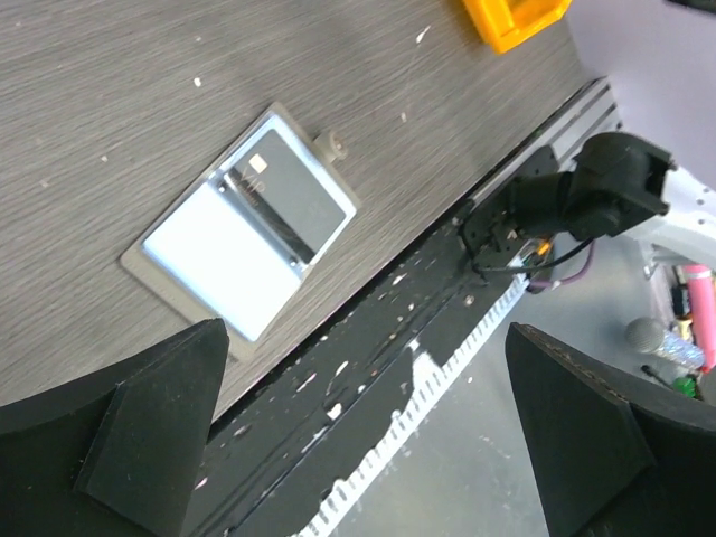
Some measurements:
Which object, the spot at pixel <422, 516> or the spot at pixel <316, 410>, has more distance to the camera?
The spot at pixel <422, 516>

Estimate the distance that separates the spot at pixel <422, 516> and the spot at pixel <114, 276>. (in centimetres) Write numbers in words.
Thirty-three centimetres

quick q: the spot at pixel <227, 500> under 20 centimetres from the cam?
No

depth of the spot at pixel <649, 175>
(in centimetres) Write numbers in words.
Forty-two centimetres

